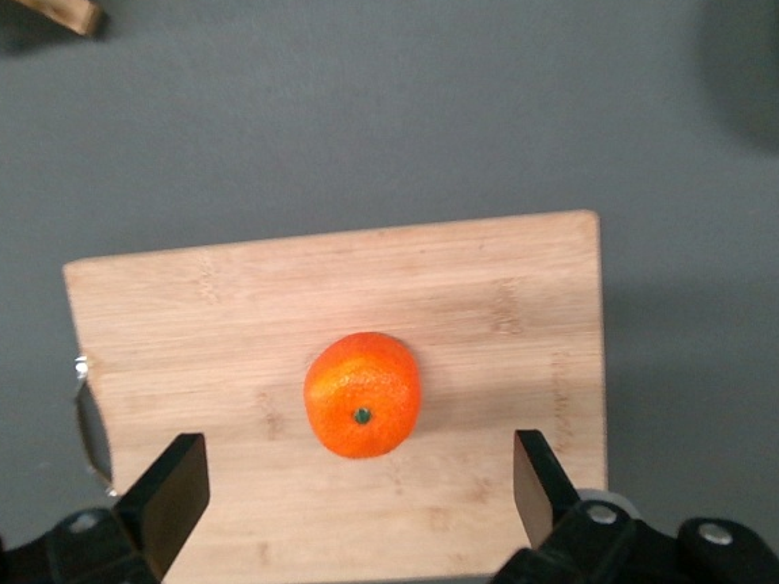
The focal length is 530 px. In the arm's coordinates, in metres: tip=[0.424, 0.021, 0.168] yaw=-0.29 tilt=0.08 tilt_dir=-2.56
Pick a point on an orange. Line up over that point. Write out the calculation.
Orange: pixel (362, 394)
Going straight down, the gripper lands at: (391, 332)
Offset right in the picture ≈ -0.014 m
Offset up in the picture ≈ -0.022 m
Picture right, in the arm's axes = (cos(yaw), sin(yaw)) = (cos(-0.29), sin(-0.29)) = (0.958, -0.286)
Picture up, in the arm's axes = (-sin(yaw), cos(yaw)) = (0.286, 0.958)
Move = offset right · picture right + offset up · picture up = -0.014 · (0.958, -0.286) + (-0.022) · (0.286, 0.958) = (-0.020, -0.017) m
Goal = tip + move = (0.424, 0.021) + (-0.020, -0.017) = (0.404, 0.004) m
Distance to move = √((-0.020)² + (-0.017)²) = 0.026 m
Lined up already (within 0.02 m)? 0.026 ≥ 0.02, so no
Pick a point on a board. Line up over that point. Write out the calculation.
Board: pixel (500, 302)
Going straight down, the gripper lands at: (391, 332)
Offset right in the picture ≈ 0.066 m
Offset up in the picture ≈ 0.016 m
Picture right, in the arm's axes = (cos(yaw), sin(yaw)) = (cos(-0.29), sin(-0.29)) = (0.958, -0.286)
Picture up, in the arm's axes = (-sin(yaw), cos(yaw)) = (0.286, 0.958)
Move = offset right · picture right + offset up · picture up = 0.066 · (0.958, -0.286) + 0.016 · (0.286, 0.958) = (0.068, -0.004) m
Goal = tip + move = (0.424, 0.021) + (0.068, -0.004) = (0.492, 0.017) m
Distance to move = √(0.068² + (-0.004)²) = 0.068 m
Lined up already (within 0.02 m)? 0.068 ≥ 0.02, so no
